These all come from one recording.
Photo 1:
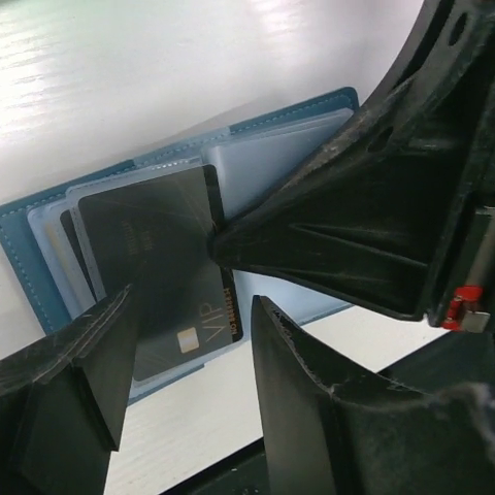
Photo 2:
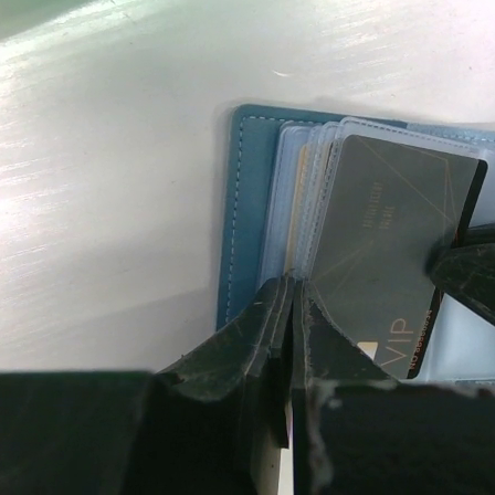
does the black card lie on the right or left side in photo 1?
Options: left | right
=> left
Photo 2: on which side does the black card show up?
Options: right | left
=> right
